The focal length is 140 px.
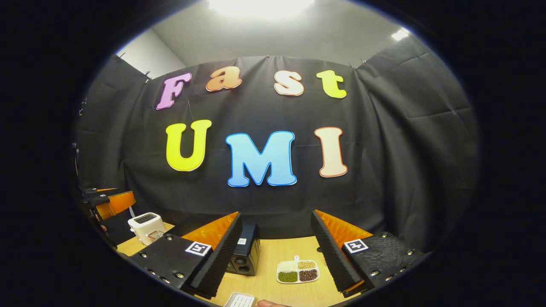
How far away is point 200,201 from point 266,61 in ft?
3.39

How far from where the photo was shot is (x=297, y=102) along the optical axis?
2.197 ft

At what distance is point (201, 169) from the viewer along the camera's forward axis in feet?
2.01

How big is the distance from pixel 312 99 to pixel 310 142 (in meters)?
0.28

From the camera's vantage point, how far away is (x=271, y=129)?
64.7 centimetres

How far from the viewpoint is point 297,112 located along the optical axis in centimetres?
66.4

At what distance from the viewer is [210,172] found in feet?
2.01

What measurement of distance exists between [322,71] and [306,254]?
46.75 inches

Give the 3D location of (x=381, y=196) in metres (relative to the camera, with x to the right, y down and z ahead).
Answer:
(0.642, 0.271, 0.595)

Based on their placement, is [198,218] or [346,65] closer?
[198,218]

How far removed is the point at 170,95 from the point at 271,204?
99.2cm

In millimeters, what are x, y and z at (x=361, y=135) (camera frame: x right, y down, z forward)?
(514, -144, 677)

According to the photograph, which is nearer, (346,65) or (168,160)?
(168,160)

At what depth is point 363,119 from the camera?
2.240ft

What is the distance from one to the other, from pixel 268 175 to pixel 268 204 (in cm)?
15.9

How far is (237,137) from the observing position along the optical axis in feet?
2.08

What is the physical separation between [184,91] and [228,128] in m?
0.47

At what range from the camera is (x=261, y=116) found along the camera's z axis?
0.65 metres

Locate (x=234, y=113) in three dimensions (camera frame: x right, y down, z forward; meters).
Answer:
(-0.202, -0.251, 0.645)

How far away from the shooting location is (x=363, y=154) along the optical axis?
0.67 metres
